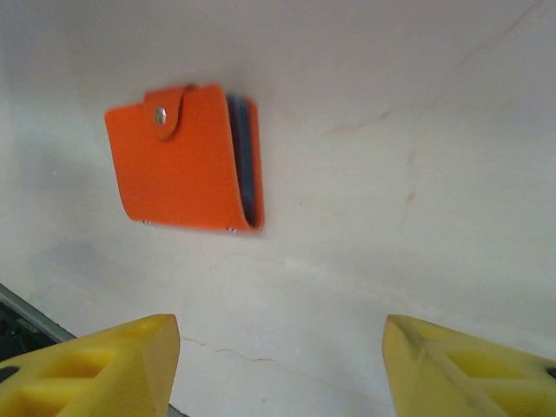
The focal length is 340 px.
From the look of it, the point at (380, 111) is 5.5 inches from the camera.
The point at (289, 89) appears at a camera distance of 6.3 inches.
The distance between the lens and the point at (182, 221) is 7.7 inches.
Between the point at (73, 83) and the point at (201, 25), the more distant from the lens is the point at (73, 83).
The camera sees the point at (398, 147) at a depth of 5.4 inches.
The point at (221, 113) has a depth from the camera of 6.3 inches.
